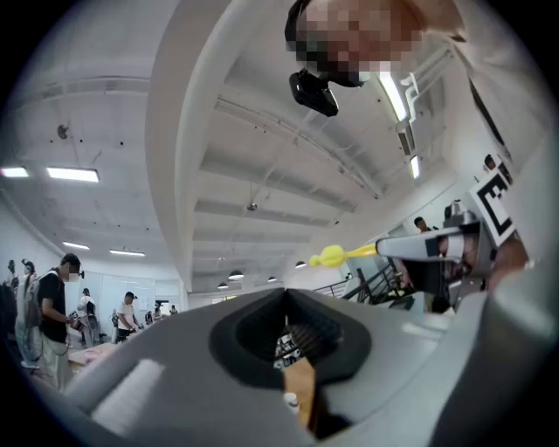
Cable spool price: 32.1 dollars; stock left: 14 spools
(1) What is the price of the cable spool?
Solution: The cable spool costs 32.1 dollars.
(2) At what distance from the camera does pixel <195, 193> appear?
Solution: 8.8 feet
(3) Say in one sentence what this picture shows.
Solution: A wide-angle gripper camera view shows a person leaning in overhead, a yellow object on the right, and several people standing in a bright white room.
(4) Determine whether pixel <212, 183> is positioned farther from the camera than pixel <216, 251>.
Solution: no
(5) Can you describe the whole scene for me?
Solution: This is a fisheye view from a gripper inside a big white room with ceiling lights and exposed beams. A person with a blurred face leans in at the top, and a yellow object is near a device on the right. Other people stand at the left, some wearing dark caps or headgear.
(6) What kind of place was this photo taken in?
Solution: A large indoor workspace with white walls
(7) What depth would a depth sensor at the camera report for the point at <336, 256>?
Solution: 0.6 feet
